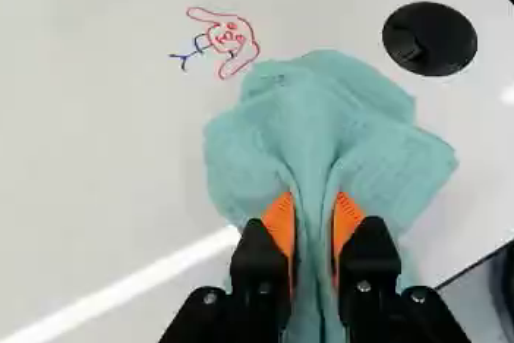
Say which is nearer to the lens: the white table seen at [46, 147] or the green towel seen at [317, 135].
The green towel.
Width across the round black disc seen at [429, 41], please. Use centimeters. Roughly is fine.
9 centimeters.
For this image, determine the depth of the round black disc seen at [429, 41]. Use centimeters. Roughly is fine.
33 centimeters.
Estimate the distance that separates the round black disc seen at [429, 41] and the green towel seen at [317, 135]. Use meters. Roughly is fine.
0.21 meters.
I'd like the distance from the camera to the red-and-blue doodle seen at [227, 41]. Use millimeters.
341 millimeters.
